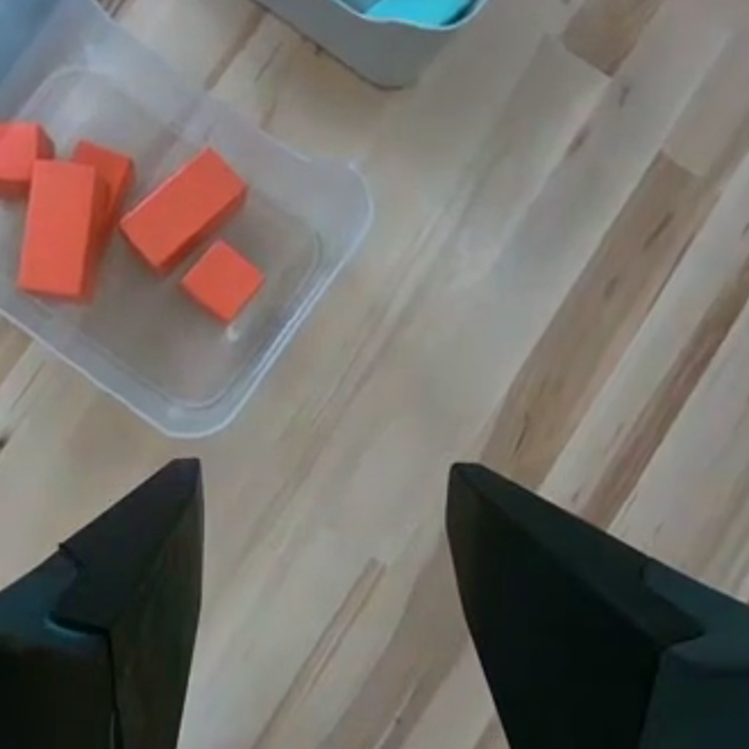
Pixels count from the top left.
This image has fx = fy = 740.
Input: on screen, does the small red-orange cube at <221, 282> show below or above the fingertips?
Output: In the picture, the small red-orange cube at <221, 282> is above the fingertips.
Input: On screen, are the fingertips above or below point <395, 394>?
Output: In the 2D image, the fingertips are below point <395, 394>.
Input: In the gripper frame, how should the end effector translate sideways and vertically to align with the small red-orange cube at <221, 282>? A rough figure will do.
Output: It's 4 cm left and 3 cm down.
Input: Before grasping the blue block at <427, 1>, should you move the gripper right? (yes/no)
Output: Yes
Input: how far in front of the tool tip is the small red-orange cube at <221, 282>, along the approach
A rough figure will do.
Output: 26 cm from the fingertips.
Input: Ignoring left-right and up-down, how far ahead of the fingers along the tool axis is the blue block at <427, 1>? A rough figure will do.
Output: Roughly 32 cm.
